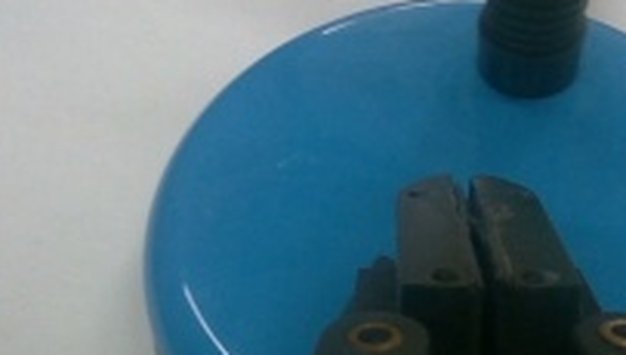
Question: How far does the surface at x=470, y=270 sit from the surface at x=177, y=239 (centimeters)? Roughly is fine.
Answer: Roughly 8 cm in a straight line.

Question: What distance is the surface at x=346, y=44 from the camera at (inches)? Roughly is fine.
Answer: Roughly 7 in from the viewpoint.

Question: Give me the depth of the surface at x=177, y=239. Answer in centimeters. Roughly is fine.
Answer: 15 cm.

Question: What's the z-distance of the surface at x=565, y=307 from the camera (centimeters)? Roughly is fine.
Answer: Looks like 7 cm.

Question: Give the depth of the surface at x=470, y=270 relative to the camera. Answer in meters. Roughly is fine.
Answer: Somewhere near 0.08 m.

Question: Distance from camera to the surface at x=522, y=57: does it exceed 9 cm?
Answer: Yes

